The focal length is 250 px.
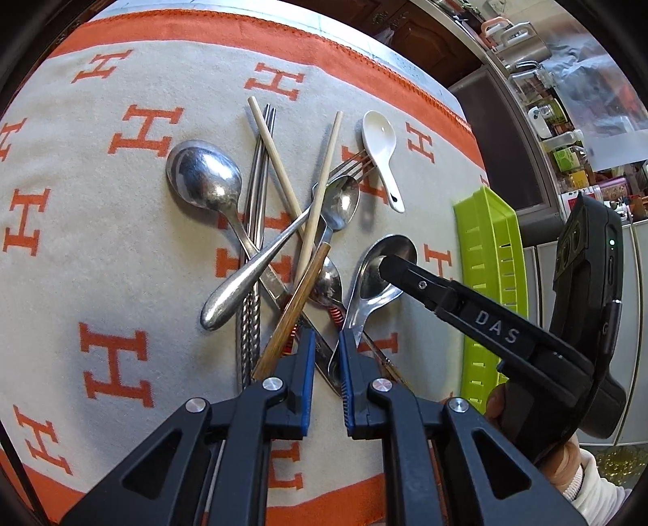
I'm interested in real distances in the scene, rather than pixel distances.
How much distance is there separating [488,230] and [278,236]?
20.8cm

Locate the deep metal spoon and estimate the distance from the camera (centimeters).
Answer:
[368, 275], 17.6 centimeters

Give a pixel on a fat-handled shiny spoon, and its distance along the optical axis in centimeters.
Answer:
[251,266], 13.3 centimeters

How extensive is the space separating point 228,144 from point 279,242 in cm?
7.8

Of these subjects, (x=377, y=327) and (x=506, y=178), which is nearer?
(x=377, y=327)

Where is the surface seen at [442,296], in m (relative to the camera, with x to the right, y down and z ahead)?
(0.064, 0.012, 0.122)

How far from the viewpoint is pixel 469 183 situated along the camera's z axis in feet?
0.962

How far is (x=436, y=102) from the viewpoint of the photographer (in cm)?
29.7

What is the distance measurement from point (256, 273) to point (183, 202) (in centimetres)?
6.2

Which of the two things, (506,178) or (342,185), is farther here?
(506,178)

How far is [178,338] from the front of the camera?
0.116 meters

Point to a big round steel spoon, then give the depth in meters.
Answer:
(204, 175), 0.125 meters

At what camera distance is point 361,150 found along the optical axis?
0.196 meters

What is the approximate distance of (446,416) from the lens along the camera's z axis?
0.202 feet

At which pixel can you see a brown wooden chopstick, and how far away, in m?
(295, 307), 0.131 m

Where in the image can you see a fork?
[348,166]

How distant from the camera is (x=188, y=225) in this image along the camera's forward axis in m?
0.126

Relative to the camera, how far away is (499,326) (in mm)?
87

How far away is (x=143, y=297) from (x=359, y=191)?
16.0 centimetres

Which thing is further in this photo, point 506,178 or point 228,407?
point 506,178

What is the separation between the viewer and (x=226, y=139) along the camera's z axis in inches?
5.58

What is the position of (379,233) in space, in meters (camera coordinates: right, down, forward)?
(0.045, -0.032, 0.191)
